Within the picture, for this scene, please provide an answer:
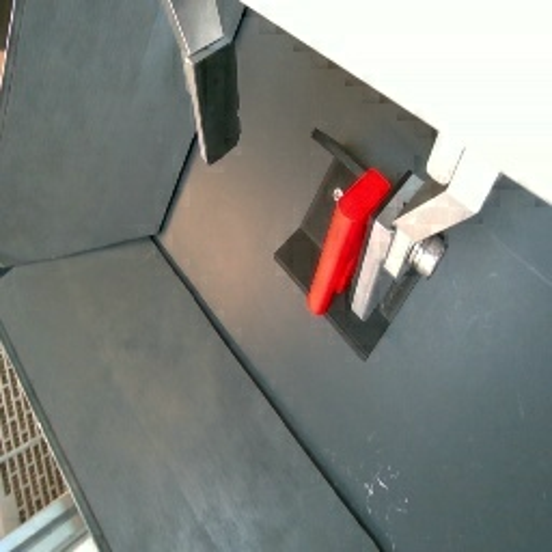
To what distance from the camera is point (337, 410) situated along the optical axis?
0.368 m

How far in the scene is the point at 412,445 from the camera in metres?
0.331

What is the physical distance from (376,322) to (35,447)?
89.1cm

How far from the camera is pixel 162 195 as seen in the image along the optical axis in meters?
0.453

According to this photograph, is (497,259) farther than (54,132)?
No

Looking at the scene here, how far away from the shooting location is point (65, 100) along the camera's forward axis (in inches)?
15.48

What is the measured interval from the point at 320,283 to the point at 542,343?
0.185 metres

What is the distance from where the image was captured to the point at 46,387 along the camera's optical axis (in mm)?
403

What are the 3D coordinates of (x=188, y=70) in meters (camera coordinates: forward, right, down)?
(0.140, -0.034, -0.064)

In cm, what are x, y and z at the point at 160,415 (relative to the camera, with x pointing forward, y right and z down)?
(39.3, -12.8, 12.3)

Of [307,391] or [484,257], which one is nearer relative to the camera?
[484,257]

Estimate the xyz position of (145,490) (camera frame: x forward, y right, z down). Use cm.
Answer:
(36.4, -13.5, 17.6)

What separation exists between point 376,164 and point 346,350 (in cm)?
14.6

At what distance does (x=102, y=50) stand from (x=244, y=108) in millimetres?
167

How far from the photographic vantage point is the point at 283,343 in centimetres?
39.5

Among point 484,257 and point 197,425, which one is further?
point 197,425

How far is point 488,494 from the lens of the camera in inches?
11.88

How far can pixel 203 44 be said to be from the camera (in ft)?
0.454

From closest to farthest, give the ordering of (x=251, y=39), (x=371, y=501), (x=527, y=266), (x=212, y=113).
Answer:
(x=212, y=113)
(x=527, y=266)
(x=371, y=501)
(x=251, y=39)

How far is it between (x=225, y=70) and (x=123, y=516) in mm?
361

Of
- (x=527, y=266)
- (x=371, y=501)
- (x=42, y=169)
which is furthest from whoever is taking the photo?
(x=42, y=169)

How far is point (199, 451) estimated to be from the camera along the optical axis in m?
0.379

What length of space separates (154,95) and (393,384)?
365 mm
